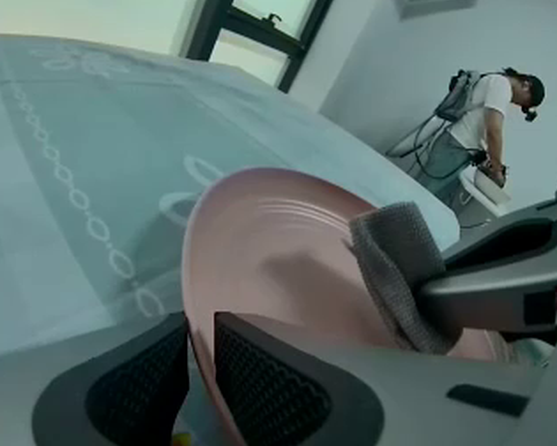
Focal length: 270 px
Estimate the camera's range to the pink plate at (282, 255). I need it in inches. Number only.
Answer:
7.3
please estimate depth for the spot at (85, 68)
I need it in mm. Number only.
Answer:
279
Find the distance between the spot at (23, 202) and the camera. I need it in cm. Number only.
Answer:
11.0
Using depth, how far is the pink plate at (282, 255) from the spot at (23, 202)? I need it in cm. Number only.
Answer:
16.8
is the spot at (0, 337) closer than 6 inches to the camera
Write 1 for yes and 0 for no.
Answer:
1
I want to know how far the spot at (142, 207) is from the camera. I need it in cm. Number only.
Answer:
16.3
